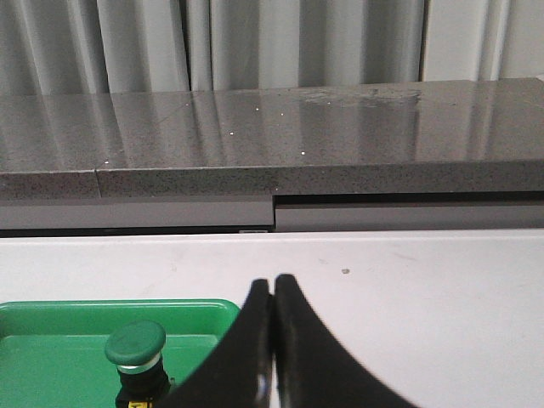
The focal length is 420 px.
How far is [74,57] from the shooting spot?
112.8cm

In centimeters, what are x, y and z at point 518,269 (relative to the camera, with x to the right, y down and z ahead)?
(27.2, 8.2, 46.1)

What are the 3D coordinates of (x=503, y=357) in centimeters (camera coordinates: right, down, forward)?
(19.3, 13.5, 34.8)

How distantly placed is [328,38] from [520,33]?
0.459 m

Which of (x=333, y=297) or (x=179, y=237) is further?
(x=179, y=237)

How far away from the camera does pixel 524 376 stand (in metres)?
0.328

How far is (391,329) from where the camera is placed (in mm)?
384

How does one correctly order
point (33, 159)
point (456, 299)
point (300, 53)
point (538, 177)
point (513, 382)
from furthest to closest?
point (300, 53)
point (33, 159)
point (538, 177)
point (456, 299)
point (513, 382)

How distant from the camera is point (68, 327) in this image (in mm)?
394

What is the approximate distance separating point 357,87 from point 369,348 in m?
0.796

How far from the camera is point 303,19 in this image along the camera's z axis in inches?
41.23

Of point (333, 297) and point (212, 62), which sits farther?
point (212, 62)

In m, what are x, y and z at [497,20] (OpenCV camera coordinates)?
(0.540, -0.410, 0.998)

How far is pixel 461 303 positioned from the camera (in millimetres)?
413

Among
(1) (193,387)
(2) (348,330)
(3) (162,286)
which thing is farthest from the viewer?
(3) (162,286)

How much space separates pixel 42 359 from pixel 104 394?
0.264 ft

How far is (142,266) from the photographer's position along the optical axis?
1.646ft

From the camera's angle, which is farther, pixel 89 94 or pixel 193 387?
pixel 89 94

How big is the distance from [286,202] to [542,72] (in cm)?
87.6

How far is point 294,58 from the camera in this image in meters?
1.083

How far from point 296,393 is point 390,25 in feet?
3.716

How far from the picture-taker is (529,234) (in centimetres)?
52.6

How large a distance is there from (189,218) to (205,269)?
0.102 m
